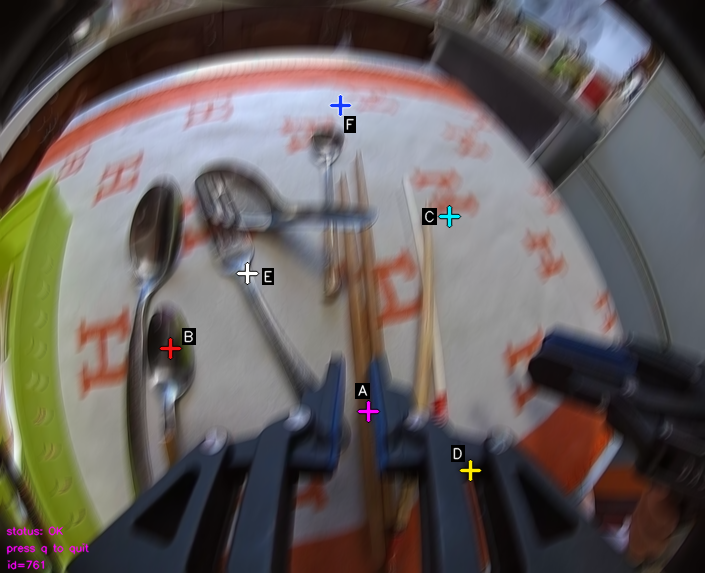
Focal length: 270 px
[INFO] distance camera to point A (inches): 5
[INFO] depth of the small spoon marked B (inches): 4
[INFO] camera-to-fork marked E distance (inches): 5
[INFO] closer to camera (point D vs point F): point D
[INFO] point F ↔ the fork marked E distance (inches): 8
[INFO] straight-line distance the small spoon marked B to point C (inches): 8
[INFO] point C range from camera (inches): 7
